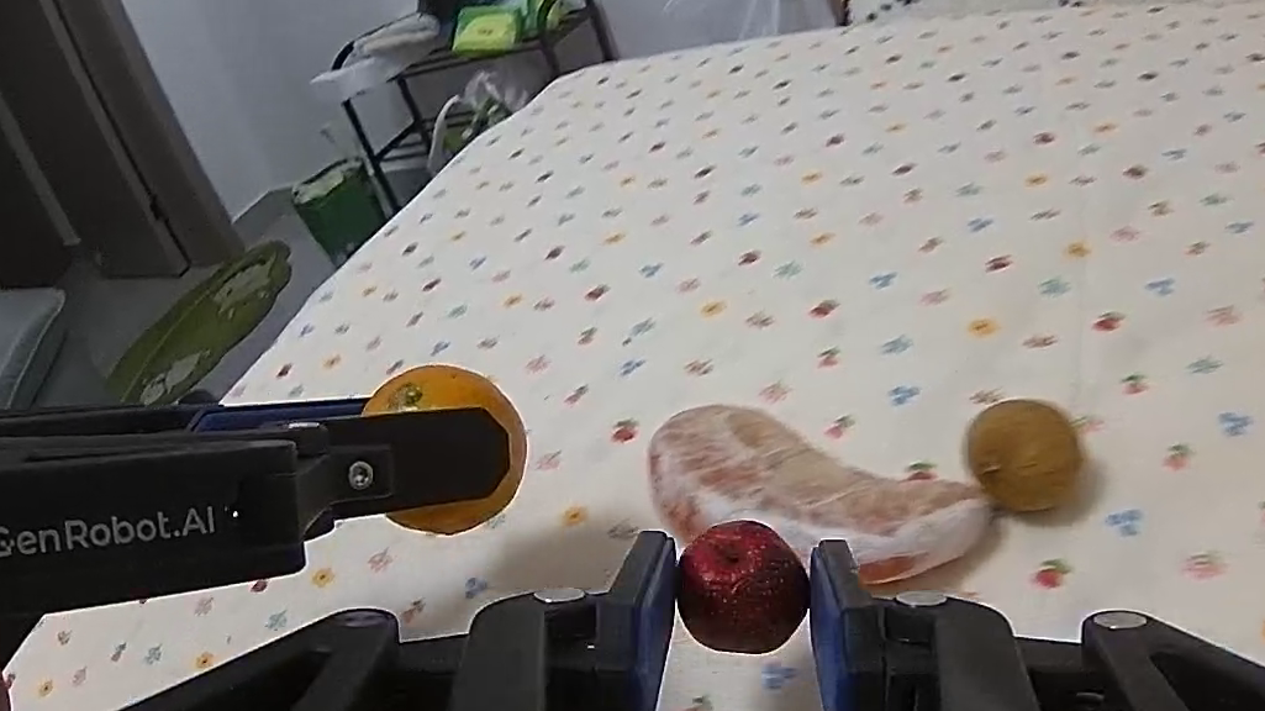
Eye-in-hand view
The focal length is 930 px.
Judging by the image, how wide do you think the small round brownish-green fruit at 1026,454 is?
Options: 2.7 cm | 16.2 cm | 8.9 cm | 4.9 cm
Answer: 2.7 cm
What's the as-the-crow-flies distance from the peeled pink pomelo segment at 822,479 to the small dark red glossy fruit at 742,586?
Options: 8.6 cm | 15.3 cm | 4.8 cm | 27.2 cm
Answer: 8.6 cm
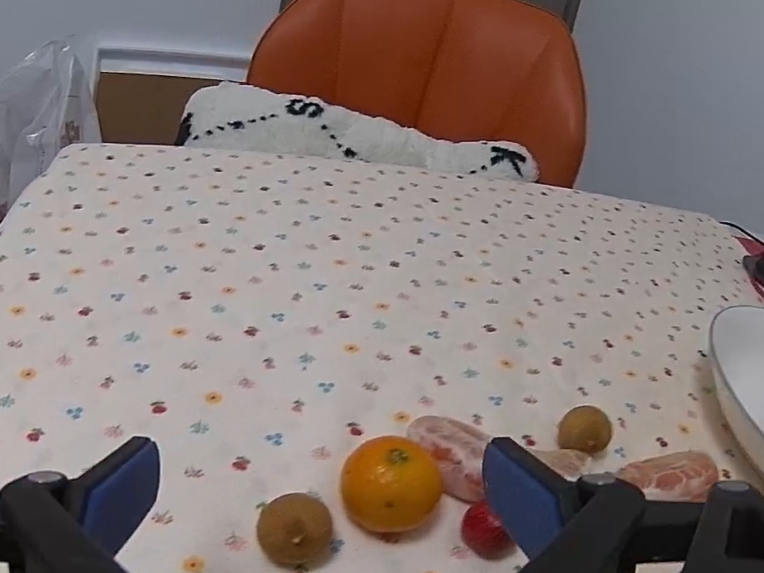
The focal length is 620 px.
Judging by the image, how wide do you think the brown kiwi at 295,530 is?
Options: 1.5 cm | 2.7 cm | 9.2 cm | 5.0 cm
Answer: 2.7 cm
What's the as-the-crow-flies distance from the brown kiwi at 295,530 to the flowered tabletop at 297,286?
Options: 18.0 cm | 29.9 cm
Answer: 18.0 cm
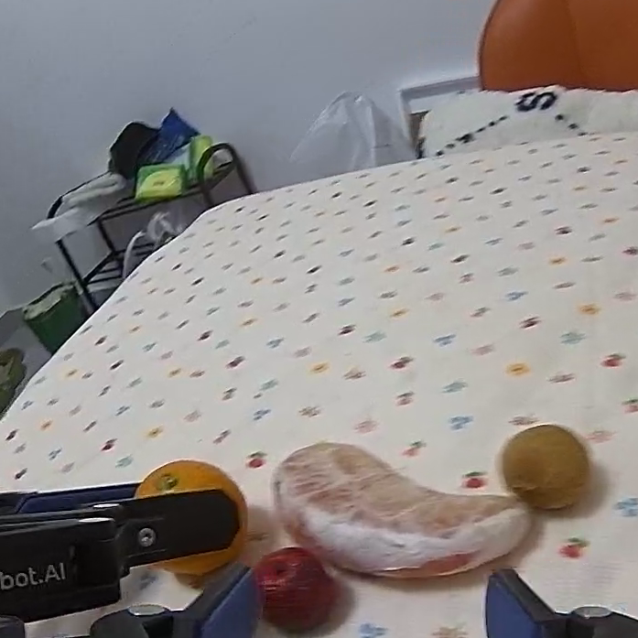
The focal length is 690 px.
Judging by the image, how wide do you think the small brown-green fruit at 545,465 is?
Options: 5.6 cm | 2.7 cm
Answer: 2.7 cm
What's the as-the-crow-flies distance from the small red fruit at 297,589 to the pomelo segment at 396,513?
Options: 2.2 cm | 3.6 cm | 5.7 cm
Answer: 3.6 cm
